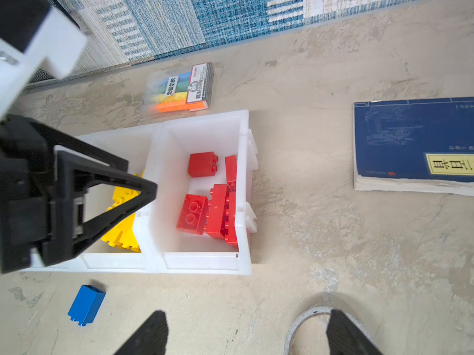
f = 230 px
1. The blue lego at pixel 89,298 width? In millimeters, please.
Around 35 mm across.
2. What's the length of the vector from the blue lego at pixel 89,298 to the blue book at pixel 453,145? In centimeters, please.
approx 50.2 cm
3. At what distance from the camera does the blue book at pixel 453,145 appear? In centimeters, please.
Roughly 27.1 cm.
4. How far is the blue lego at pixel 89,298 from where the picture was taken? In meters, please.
The camera is 0.311 m from the blue lego at pixel 89,298.
